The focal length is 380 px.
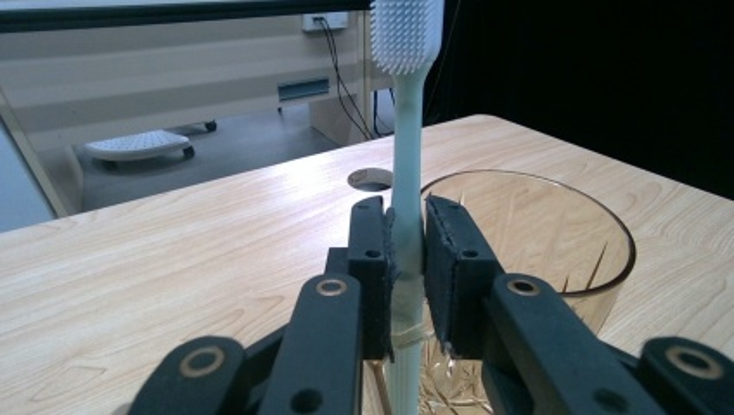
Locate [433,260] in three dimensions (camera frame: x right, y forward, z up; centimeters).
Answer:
(1.6, 9.2, -1.3)

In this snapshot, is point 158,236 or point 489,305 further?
point 158,236

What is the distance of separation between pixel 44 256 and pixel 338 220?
0.726 feet

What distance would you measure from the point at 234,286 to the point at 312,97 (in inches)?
51.93

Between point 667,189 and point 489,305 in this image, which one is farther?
point 667,189

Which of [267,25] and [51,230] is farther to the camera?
[267,25]

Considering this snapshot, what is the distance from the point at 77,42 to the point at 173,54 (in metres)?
0.244

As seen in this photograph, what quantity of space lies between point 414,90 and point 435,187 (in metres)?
0.076

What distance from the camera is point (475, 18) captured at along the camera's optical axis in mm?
1286

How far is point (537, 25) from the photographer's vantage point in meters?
1.168

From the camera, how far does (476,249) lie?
0.261ft

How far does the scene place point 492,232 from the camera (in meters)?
0.180

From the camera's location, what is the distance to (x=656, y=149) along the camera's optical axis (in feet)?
3.115

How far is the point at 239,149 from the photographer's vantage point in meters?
1.845

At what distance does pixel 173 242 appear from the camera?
0.951 feet

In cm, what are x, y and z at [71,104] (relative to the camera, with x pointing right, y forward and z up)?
(-87.7, 110.5, 30.6)

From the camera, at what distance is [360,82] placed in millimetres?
1539

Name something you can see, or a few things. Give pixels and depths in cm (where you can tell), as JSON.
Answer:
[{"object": "brush", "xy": [407, 130], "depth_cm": 9.2}, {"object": "glass", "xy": [553, 251]}]
